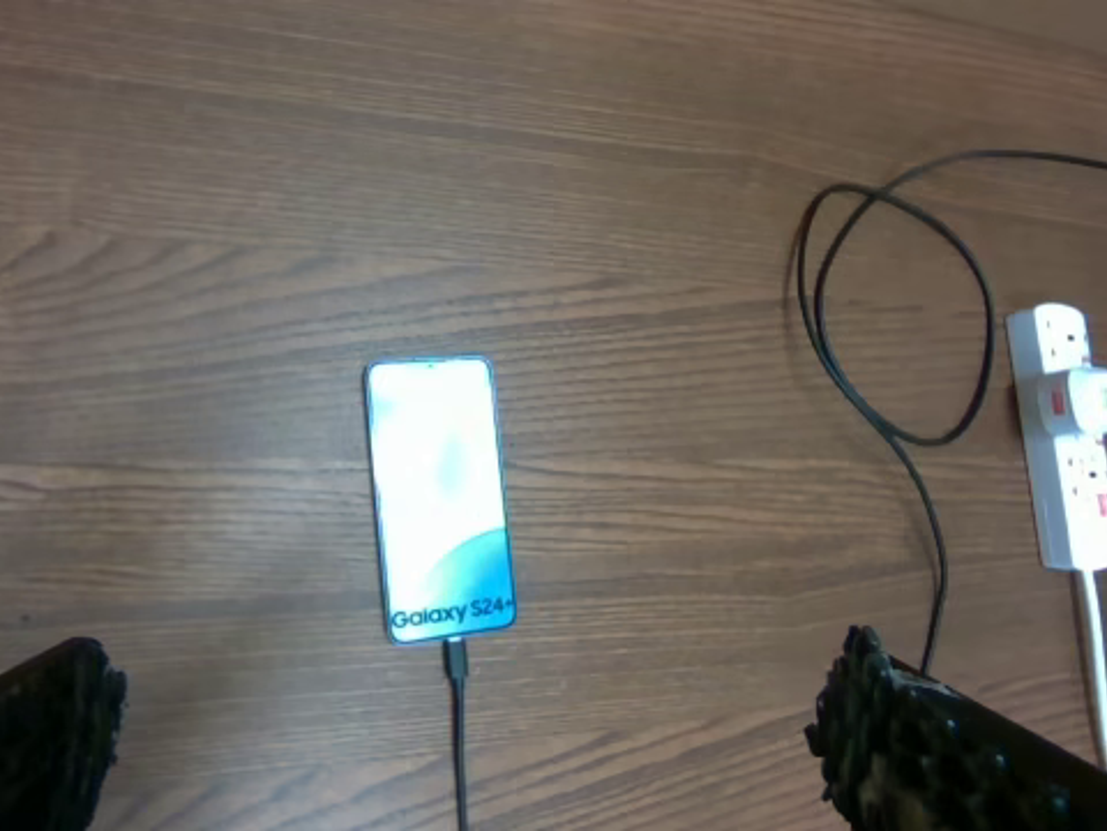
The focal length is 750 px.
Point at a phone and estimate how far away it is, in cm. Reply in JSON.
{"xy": [430, 393], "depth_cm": 43.3}
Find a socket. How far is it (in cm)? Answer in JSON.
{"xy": [1071, 485], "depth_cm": 56.6}
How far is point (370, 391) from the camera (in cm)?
42.5
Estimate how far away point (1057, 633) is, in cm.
57.6
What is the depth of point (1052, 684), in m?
0.568
